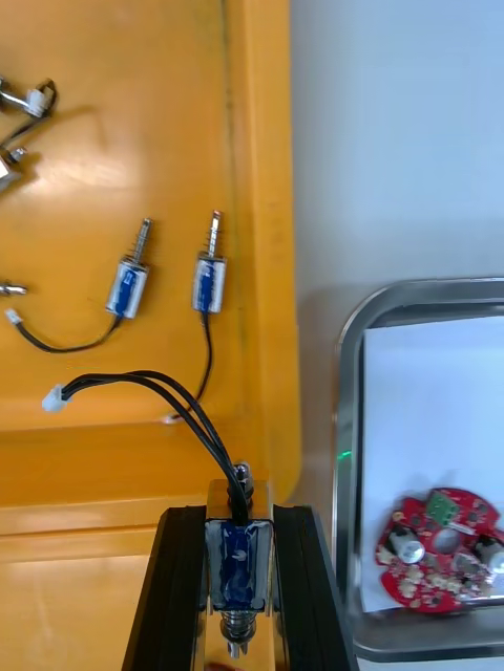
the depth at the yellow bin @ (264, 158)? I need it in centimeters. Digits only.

15.3

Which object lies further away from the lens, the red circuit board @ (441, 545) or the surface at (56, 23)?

red circuit board @ (441, 545)

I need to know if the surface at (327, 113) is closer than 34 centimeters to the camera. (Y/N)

Y

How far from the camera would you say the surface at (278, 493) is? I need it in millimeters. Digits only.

191

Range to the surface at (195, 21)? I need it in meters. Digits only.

0.198

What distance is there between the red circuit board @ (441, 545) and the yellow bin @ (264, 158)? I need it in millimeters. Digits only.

277

